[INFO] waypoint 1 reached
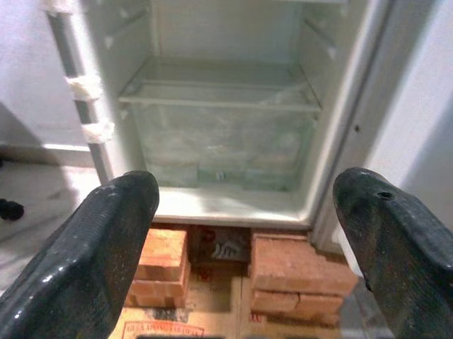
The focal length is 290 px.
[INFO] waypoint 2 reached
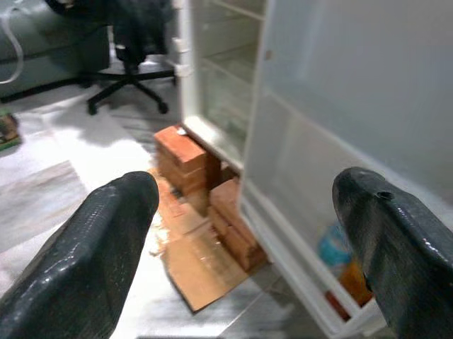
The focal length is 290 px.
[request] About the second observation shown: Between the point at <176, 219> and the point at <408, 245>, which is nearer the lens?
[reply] point at <408, 245>
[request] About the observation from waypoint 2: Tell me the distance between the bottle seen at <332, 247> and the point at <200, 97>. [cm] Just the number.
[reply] 70.0
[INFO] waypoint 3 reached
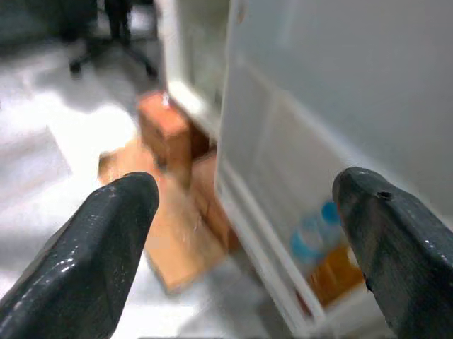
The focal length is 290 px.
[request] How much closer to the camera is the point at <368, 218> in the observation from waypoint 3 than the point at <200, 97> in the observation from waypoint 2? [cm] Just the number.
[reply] 92.7
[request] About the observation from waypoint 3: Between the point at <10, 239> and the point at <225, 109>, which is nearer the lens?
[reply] point at <225, 109>
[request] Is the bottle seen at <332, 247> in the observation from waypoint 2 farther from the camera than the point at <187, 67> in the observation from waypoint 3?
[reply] no
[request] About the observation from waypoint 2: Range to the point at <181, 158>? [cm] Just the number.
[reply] 97.2
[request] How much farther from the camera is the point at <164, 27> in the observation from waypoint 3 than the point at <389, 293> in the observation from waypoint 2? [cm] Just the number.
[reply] 72.3
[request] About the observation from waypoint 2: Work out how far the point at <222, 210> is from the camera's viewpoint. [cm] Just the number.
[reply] 86.9
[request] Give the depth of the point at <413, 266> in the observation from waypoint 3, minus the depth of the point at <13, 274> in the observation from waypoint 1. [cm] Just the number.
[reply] -70.1
